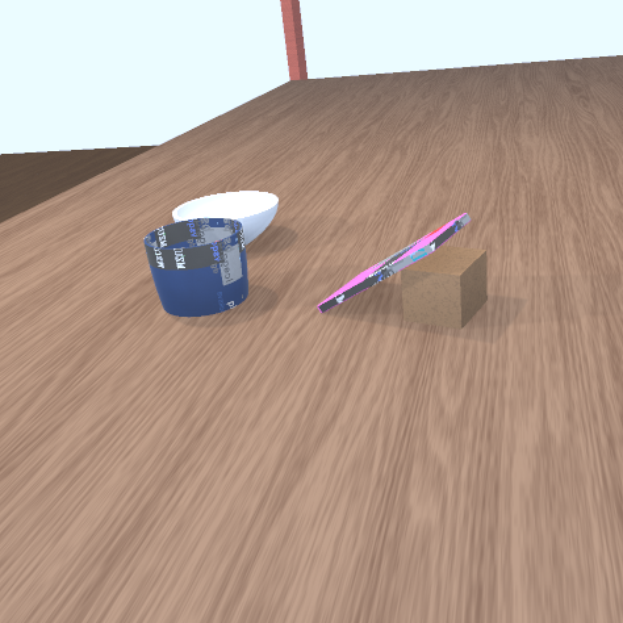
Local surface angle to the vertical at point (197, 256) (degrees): 1
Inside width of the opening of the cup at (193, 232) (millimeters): 62
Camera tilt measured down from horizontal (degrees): 24
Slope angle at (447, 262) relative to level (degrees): 0
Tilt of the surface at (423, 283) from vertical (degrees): 0
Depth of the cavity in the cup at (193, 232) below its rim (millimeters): 45
